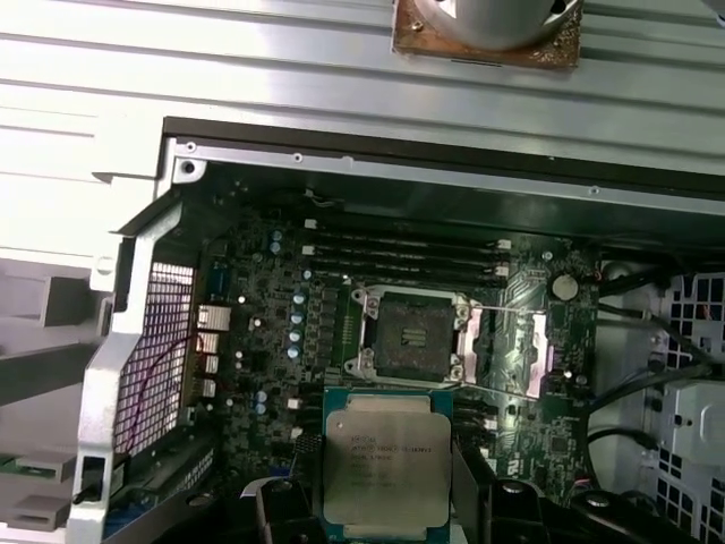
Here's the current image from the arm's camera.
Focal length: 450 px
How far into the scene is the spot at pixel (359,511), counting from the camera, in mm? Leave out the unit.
149
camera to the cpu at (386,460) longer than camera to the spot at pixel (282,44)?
No
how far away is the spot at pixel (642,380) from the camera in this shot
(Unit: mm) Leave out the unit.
294
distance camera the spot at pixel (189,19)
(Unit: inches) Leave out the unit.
15.2
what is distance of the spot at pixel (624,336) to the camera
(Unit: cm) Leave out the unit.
36.6
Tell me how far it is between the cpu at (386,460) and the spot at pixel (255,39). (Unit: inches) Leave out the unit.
14.5
